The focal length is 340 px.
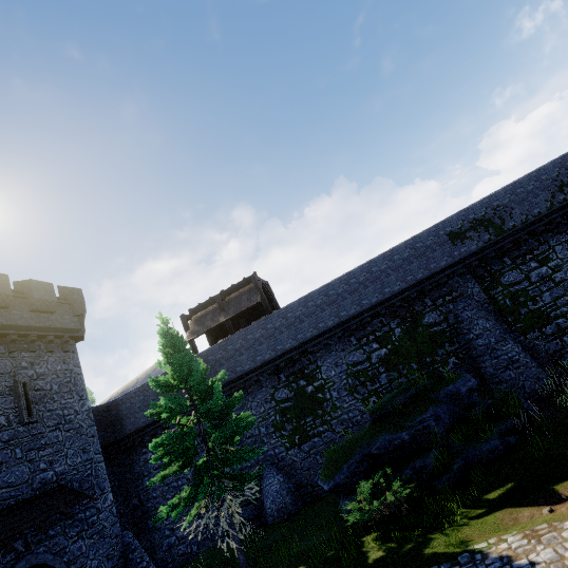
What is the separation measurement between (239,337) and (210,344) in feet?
17.8

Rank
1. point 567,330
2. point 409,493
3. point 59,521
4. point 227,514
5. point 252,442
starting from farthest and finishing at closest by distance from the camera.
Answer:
point 252,442, point 567,330, point 59,521, point 227,514, point 409,493

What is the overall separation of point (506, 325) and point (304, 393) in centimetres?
1214

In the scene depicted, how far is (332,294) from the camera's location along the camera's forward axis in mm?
21088

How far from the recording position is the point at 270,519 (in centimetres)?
1938

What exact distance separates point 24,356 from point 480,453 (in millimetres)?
21273

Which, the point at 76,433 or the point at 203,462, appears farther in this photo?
the point at 76,433

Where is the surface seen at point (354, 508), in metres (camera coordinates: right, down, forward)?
(2.45, 7.68, 12.00)

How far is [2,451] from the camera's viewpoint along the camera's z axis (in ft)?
49.7

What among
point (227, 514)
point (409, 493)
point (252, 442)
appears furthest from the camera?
point (252, 442)

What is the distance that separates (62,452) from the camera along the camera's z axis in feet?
57.2

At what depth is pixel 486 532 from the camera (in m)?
9.09

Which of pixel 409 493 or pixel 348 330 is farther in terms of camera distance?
pixel 348 330

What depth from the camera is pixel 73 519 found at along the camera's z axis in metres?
16.4

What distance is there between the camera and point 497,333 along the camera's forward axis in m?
17.6

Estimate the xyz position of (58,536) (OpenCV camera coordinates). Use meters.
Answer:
(-9.68, 10.86, 15.58)

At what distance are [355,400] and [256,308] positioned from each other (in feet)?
33.2

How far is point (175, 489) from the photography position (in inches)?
879

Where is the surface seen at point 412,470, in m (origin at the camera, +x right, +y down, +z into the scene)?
(4.82, 6.93, 12.88)

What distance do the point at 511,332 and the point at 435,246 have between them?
6.15 m

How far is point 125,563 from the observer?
17.6 m

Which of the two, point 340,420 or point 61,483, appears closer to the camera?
point 61,483

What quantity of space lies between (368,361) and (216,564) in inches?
483
